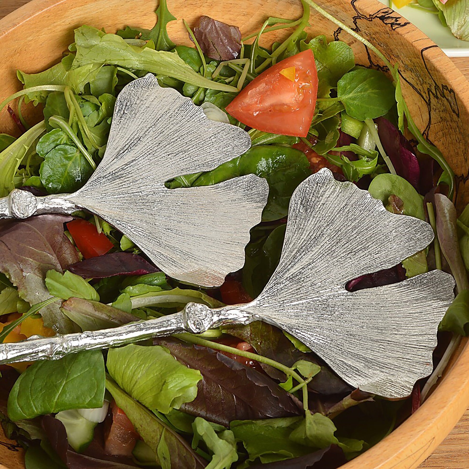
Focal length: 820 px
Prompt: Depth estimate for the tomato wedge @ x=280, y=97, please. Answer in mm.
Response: 366

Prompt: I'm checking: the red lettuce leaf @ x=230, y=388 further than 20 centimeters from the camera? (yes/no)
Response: Yes

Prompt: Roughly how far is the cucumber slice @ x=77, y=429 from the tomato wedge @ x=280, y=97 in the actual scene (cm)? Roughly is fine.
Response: 17

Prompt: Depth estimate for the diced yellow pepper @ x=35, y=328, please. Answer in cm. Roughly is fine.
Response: 33

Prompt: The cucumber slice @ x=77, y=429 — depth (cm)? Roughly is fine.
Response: 32

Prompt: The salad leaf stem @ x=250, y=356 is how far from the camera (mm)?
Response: 323

